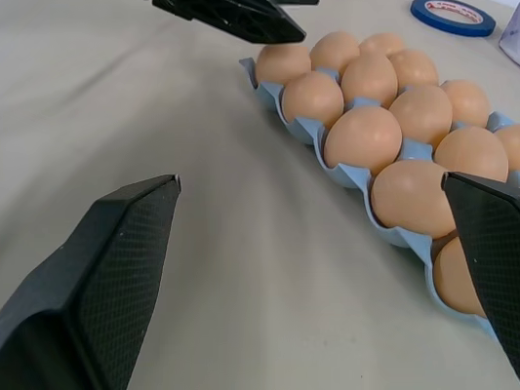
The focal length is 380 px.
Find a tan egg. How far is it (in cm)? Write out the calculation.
Location: (363, 138)
Opposite edges: (329, 132), (400, 145)
Span in the image = sqrt((400 - 329)^2 + (145 - 132)^2) = 72 px
True span: about 4.2 cm
Depth = focal length * true span / span in the image = 380 * 4.2 / 72 = 22.2 cm
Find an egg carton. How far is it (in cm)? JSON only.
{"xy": [309, 131], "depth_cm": 23.4}
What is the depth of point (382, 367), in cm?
16.4
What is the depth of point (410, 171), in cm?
20.3
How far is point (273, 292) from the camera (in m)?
0.183
